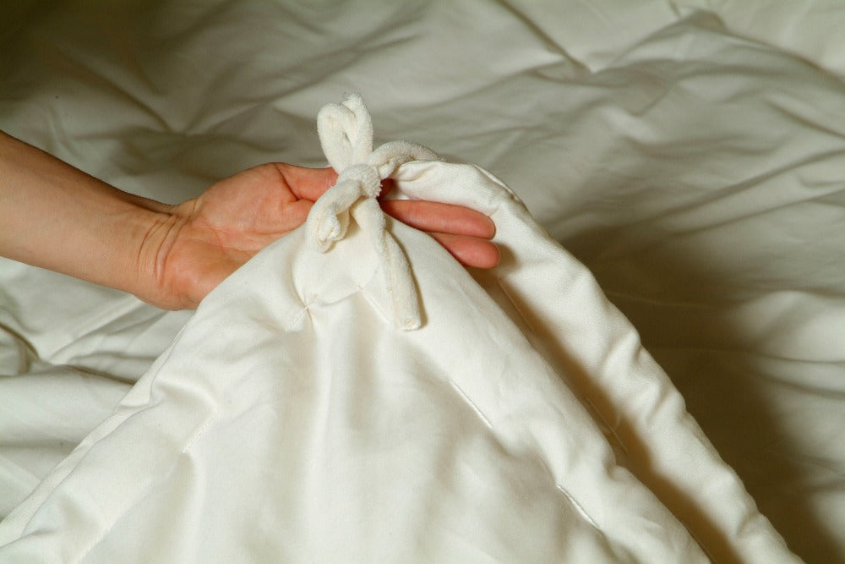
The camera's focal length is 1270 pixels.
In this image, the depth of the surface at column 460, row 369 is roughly 59.9 cm.
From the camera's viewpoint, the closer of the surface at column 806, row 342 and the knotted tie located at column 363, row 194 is the knotted tie located at column 363, row 194.
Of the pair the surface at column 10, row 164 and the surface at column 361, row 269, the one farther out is the surface at column 10, row 164.
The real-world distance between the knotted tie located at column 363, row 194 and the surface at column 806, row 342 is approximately 32.2 cm.
